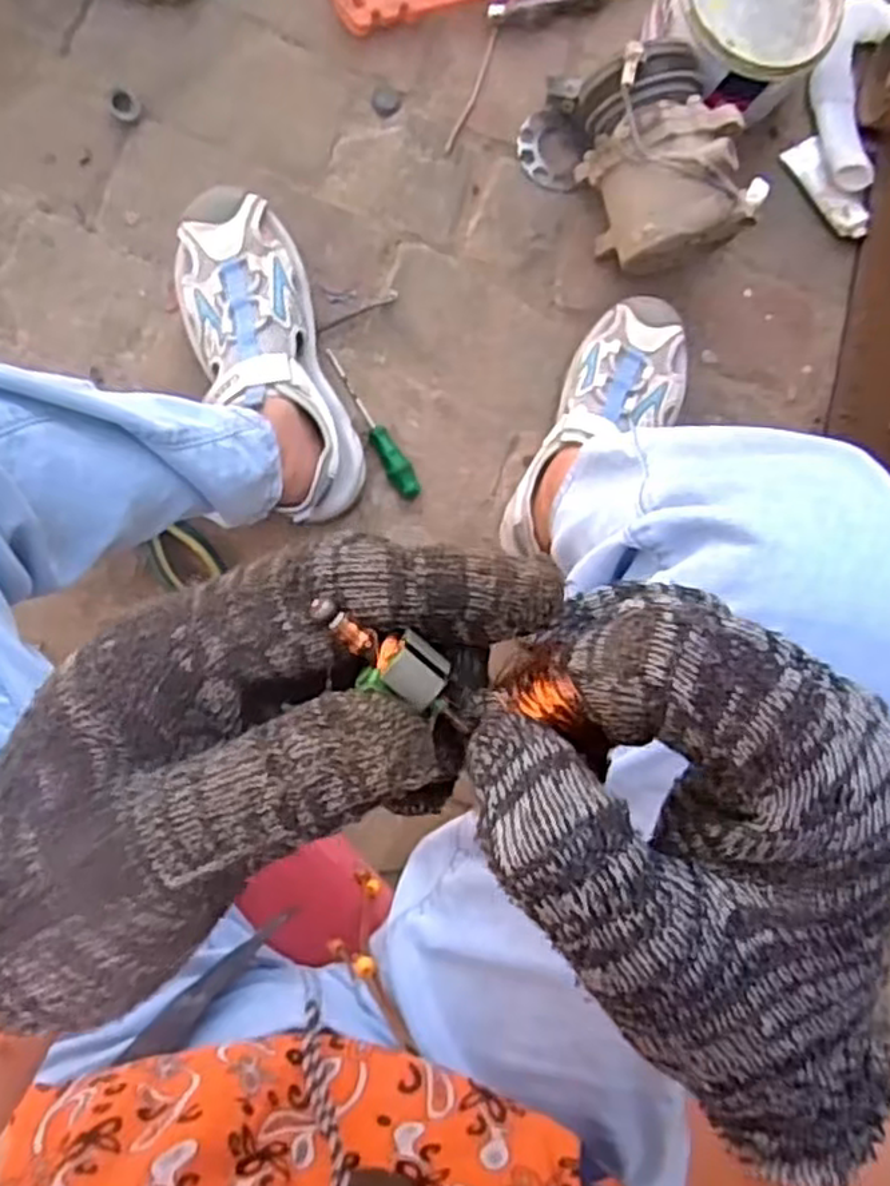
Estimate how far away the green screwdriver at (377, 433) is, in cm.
79.4
